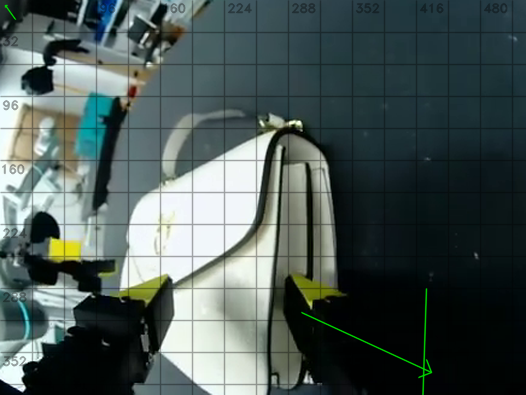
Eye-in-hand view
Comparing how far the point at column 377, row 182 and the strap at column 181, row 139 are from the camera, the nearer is the point at column 377, row 182.
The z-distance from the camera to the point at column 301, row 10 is 17.4 cm.
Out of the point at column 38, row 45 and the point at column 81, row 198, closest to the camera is the point at column 81, row 198.
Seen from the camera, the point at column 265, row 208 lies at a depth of 10.9 cm.
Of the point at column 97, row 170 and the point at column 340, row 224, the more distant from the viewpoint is the point at column 97, row 170.
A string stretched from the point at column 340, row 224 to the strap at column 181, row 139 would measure 22.5 cm.
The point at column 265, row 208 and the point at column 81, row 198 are 193.3 cm apart.
